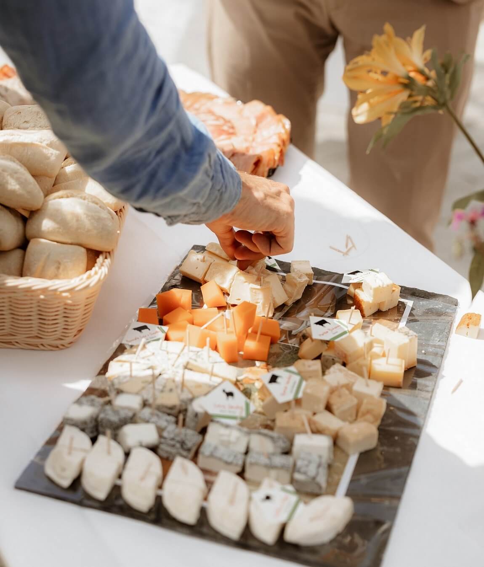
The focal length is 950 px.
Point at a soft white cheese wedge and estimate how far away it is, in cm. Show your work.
Pixel: (319, 520)
Edges: (284, 539), (352, 503)
Span in pixels = sqrt((352 - 284)**2 + (539 - 503)**2) = 77 px
Physical span ~ 5.7 cm
Depth = focal length * physical span / span in pixels = 950 * 5.7 / 77 = 70.3 cm
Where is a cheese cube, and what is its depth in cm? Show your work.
Pixel: (411, 346)
Edges: (407, 326), (413, 365)
Span in pixels = sqrt((413 - 407)**2 + (365 - 326)**2) = 39 px
Physical span ~ 3.5 cm
Depth = focal length * physical span / span in pixels = 950 * 3.5 / 39 = 85.3 cm
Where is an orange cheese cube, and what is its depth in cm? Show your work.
Pixel: (173, 300)
Edges: (158, 305), (191, 295)
Span in pixels = sqrt((191 - 158)**2 + (305 - 295)**2) = 34 px
Physical span ~ 3.2 cm
Depth = focal length * physical span / span in pixels = 950 * 3.2 / 34 = 89.4 cm
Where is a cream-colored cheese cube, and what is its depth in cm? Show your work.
Pixel: (357, 437)
Edges: (336, 442), (377, 433)
Span in pixels = sqrt((377 - 336)**2 + (442 - 433)**2) = 42 px
Physical span ~ 3.3 cm
Depth = focal length * physical span / span in pixels = 950 * 3.3 / 42 = 74.6 cm
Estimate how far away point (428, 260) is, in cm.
98.7
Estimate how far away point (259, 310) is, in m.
0.886
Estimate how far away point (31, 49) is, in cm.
63.8
